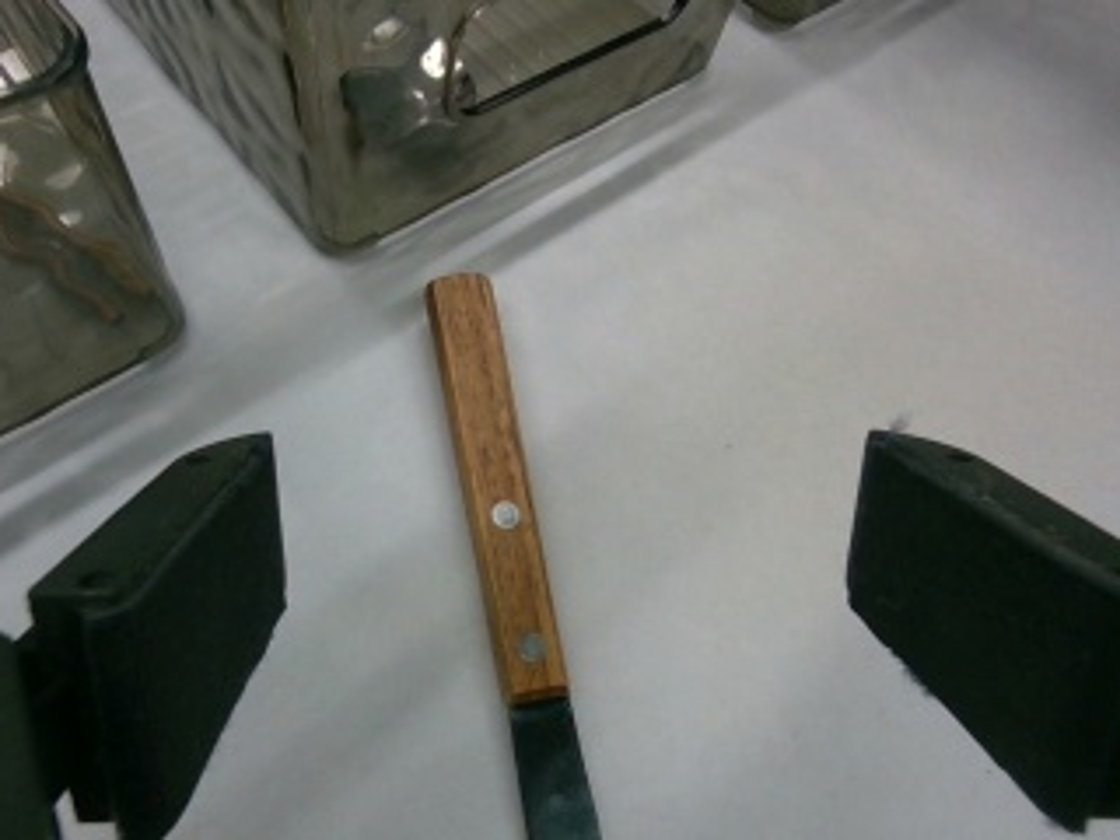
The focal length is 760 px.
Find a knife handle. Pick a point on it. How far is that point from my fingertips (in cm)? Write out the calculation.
Where the fingertips would meet: pixel (571, 471), depth ≈ 11.4 cm
Knife handle: pixel (460, 295), depth ≈ 18.2 cm
Forward = object depth - fingertip depth = 18.2 - 11.4 = 6.8 cm
Right of the fingertips ≈ -2.1 cm
Down from the fingertips ≈ -3.7 cm
Total distance = sqrt(forward^2 + right^2 + down^2) = sqrt(6.8^2 + (-2.1)^2 + (-3.7)^2) = 8.0 cm
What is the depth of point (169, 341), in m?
0.180
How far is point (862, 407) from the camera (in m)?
0.198
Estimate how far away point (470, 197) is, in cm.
21.4
